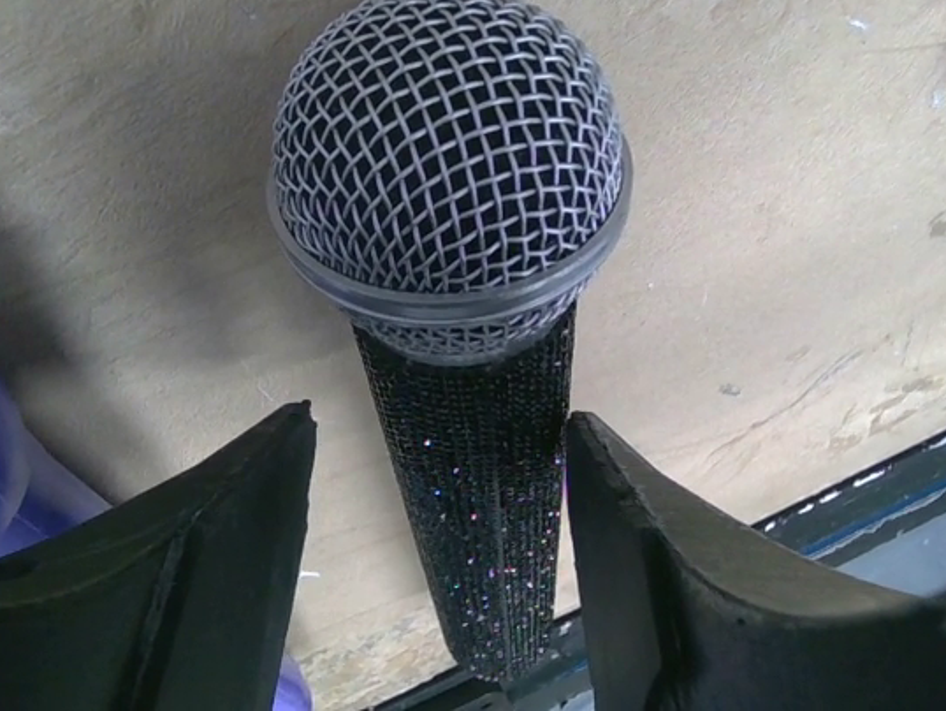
Prompt: How far is it from the fingertips to the microphone located at (451,183)?
A. 22 cm
B. 7 cm
C. 15 cm
D. 10 cm
Response: B. 7 cm

